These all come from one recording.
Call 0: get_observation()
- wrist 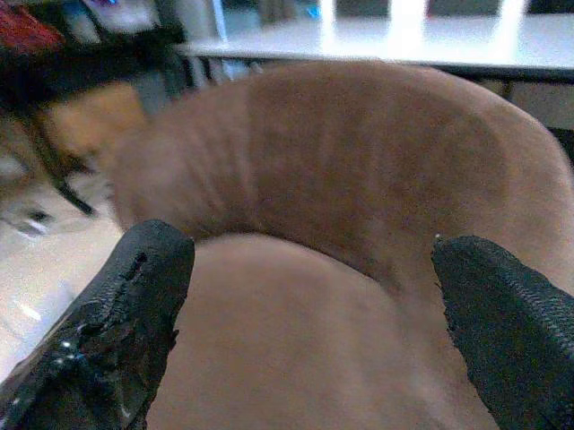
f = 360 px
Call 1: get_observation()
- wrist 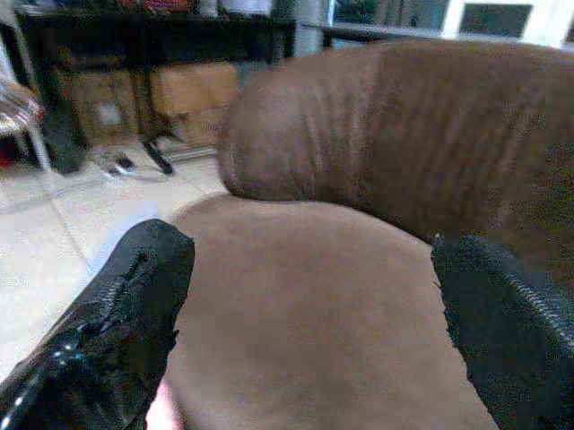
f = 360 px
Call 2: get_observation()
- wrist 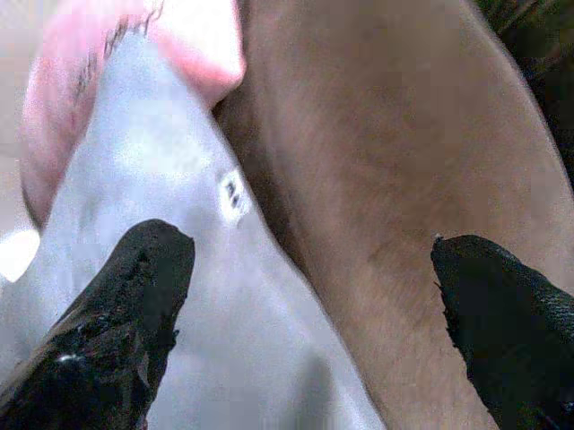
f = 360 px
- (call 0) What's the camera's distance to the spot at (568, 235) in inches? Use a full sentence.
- The distance from the camera to the spot at (568, 235) comes out to 14.8 inches.
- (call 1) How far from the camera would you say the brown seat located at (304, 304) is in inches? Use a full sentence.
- The distance from the camera to the brown seat located at (304, 304) is 19.4 inches.
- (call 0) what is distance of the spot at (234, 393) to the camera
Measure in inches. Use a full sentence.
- The z-distance from the camera to the spot at (234, 393) is 19.5 inches.
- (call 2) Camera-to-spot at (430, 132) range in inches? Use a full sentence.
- In camera coordinates, the spot at (430, 132) has a depth of 10.4 inches.
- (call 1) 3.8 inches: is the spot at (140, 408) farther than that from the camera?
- No
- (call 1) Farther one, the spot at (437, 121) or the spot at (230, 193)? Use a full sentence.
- Of the pair the spot at (437, 121) and the spot at (230, 193), the one farther out is the spot at (230, 193).
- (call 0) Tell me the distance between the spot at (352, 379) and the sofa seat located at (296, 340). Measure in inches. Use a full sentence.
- In the real scene, the spot at (352, 379) and the sofa seat located at (296, 340) are separated by 3.9 inches, point to point.
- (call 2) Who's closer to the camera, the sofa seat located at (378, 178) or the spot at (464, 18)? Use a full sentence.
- Comparing the sofa seat located at (378, 178) and the spot at (464, 18), the smaller distance from the camera belongs to the sofa seat located at (378, 178).
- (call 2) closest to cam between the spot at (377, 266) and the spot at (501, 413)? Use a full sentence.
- Looking at the spot at (377, 266) and the spot at (501, 413), the camera sits closer to the spot at (501, 413).
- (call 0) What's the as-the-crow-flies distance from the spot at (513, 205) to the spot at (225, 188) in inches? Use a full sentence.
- A straight line from the spot at (513, 205) to the spot at (225, 188) would be 21.4 inches long.
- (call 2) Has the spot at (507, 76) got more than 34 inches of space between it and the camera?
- No
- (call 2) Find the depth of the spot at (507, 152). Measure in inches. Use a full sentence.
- Measured from the camera, the spot at (507, 152) is 12.6 inches away.
